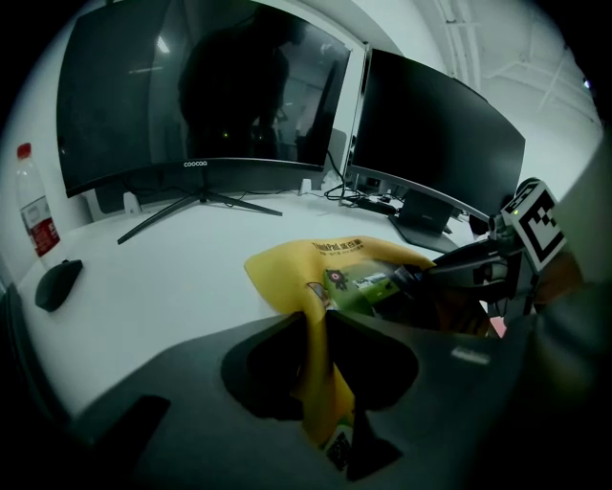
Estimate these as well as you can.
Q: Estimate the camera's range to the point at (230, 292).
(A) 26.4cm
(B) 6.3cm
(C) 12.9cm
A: C
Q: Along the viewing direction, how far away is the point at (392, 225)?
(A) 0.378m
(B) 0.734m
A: A
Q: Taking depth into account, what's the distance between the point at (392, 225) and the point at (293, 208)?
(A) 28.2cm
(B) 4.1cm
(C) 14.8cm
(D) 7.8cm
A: A
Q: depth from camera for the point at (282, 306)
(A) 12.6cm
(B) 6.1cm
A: A
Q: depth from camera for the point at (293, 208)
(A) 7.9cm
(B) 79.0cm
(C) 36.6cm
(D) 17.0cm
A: C
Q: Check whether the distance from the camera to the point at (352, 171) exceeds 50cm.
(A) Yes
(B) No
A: B
